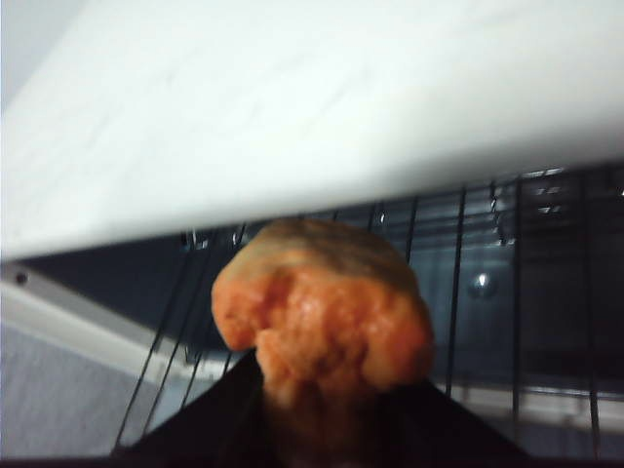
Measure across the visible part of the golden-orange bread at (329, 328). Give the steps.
Physical size ≈ 3.4 cm
Edge pixels: (261, 366), (416, 282)
Size in pixels = √((416 − 261)² + (366 − 282)²) = 176 px
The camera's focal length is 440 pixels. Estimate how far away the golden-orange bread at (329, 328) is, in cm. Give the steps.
Depth = focal length × physical size / size in pixels = 440 × 3.4 / 176 = 8.5 cm
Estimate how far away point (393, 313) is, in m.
0.078
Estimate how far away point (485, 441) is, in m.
0.069
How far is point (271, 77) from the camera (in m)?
0.082
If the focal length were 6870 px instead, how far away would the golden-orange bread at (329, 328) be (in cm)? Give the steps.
Depth = focal length × physical size / size in pixels = 6870 × 3.4 / 176 = 132.7 cm
